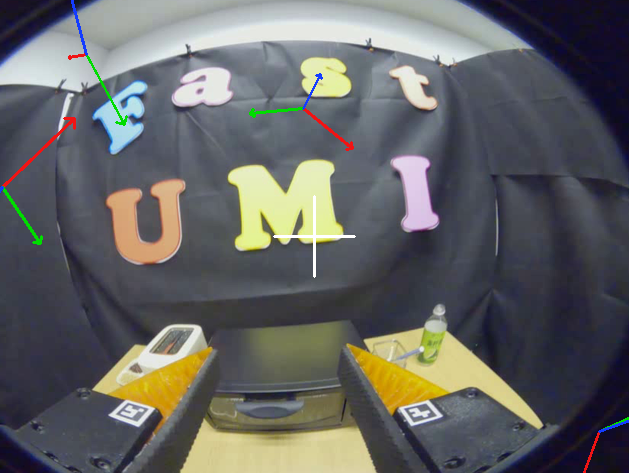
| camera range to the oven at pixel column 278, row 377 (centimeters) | 33.2 |
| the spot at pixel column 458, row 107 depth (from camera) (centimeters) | 87.1 |
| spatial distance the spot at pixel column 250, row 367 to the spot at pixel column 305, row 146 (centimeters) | 75.5 |
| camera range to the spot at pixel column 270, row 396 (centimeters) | 29.6 |
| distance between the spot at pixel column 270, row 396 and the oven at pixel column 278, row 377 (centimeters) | 4.1 |
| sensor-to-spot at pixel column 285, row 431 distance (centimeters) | 33.3 |
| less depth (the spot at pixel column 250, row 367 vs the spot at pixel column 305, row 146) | spot at pixel column 250, row 367 |
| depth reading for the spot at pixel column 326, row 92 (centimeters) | 82.4 |
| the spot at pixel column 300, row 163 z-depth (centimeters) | 79.4 |
